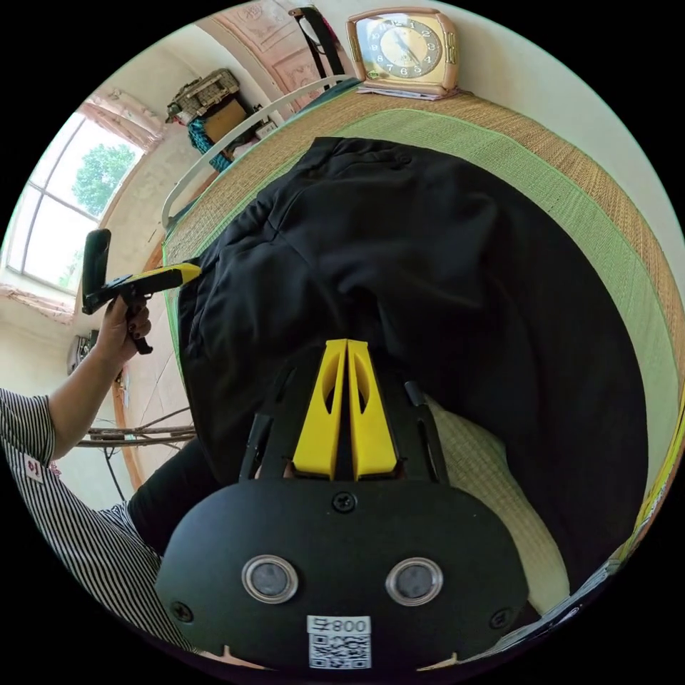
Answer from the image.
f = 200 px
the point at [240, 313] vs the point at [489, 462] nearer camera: The point at [489, 462]
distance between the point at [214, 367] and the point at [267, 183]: 42cm
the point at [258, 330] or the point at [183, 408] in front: The point at [258, 330]
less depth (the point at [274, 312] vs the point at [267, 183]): The point at [274, 312]
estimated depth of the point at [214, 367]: 25cm
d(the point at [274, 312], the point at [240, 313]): 6cm
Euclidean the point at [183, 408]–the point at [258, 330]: 150cm
